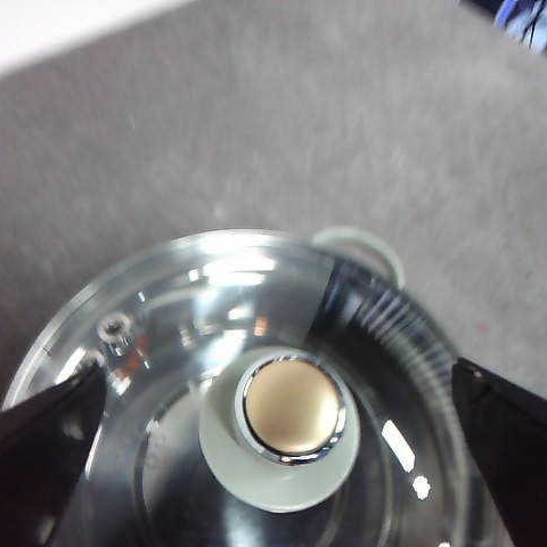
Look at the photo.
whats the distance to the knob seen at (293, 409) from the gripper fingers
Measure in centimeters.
8.2
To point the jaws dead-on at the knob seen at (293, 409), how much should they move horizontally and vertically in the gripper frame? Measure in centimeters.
0.6 right; 5.3 down
